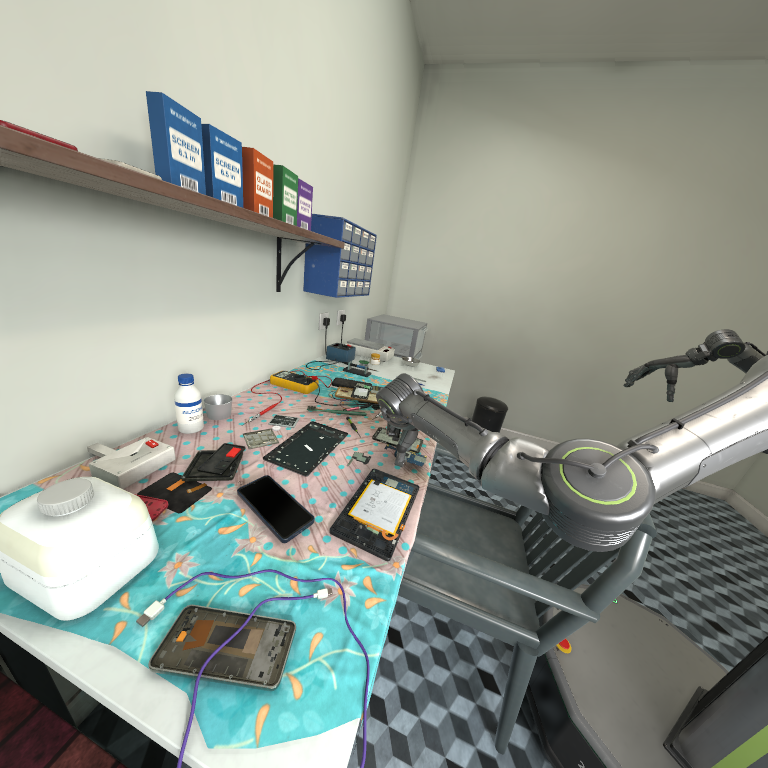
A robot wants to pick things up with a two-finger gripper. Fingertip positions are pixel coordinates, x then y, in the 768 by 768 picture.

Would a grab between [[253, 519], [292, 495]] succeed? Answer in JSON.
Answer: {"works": true}

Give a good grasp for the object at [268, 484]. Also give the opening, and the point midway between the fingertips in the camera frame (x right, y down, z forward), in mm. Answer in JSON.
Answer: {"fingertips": [[252, 520], [294, 495]], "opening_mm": 90, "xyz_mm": [-214, 242, 554]}

